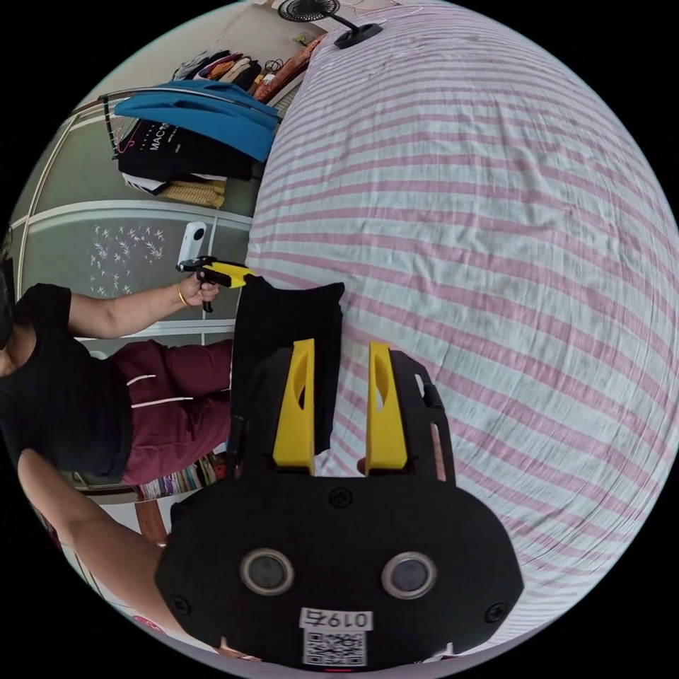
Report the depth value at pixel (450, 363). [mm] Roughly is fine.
157mm.

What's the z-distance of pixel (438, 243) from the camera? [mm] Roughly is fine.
158mm.

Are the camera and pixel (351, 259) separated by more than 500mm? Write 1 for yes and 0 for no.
0

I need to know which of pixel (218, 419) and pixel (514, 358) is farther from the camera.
Pixel (218, 419).

